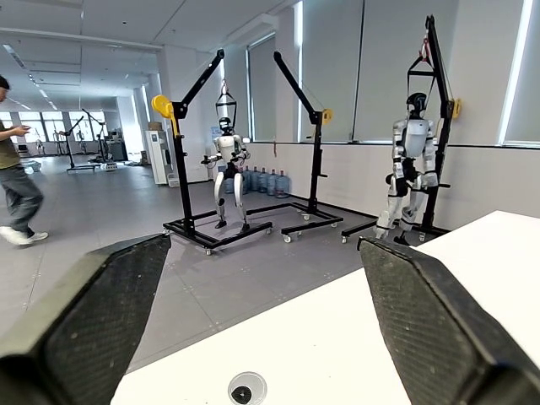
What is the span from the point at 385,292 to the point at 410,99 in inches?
86.68

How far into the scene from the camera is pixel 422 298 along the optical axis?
64 millimetres

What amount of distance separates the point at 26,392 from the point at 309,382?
416 millimetres

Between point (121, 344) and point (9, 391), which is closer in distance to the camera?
point (9, 391)

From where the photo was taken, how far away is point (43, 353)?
5.0 cm

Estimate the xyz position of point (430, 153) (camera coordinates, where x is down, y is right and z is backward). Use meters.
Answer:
(-0.530, 1.267, -2.023)

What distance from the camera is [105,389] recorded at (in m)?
0.067

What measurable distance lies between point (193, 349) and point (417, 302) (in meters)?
0.468

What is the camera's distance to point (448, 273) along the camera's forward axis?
0.065 meters

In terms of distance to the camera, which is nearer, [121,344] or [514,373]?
[514,373]

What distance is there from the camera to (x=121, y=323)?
7.1cm

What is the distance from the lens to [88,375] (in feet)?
0.201

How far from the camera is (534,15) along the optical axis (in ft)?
5.807

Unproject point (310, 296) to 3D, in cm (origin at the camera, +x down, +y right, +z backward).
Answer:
(17.3, 9.2, -58.6)

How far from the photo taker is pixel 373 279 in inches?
3.53

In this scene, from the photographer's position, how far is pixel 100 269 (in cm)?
6.4

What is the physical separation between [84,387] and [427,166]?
242.2cm

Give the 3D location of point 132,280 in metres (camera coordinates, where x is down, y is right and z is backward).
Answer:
(0.017, -0.040, -0.076)

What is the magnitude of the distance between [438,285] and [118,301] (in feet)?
0.268

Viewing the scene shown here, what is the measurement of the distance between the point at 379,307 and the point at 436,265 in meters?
0.026
